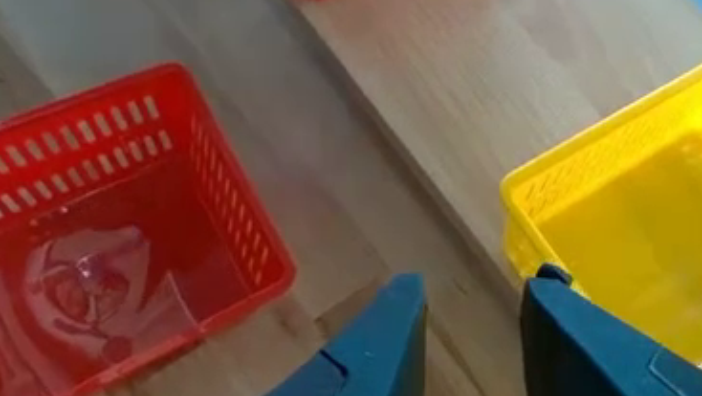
[INFO] estimated 3D distance, the spot at 370,289 to the spot at 96,182: 0.14 metres
[INFO] the spot at 197,360 ↔ the spot at 251,22 distance: 0.19 metres
[INFO] measured distance the spot at 109,364 to the spot at 636,240: 0.25 metres
[INFO] the spot at 251,22-the spot at 636,240 closer to camera: the spot at 636,240
[INFO] camera range to the spot at 592,395: 0.07 metres
